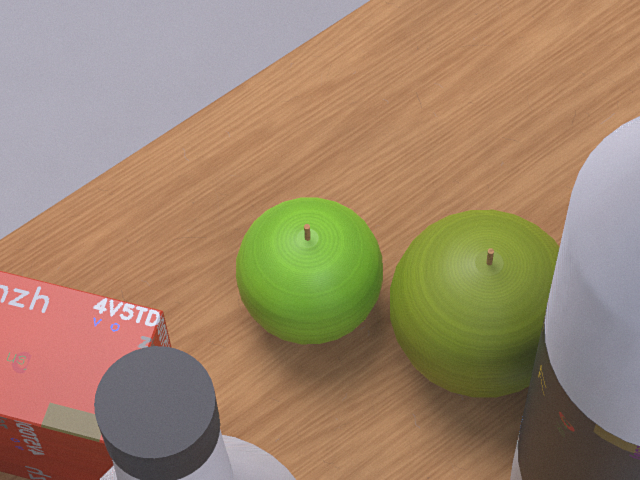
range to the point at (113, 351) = 68 centimeters.
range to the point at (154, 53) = 159 centimeters.
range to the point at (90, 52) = 159 centimeters.
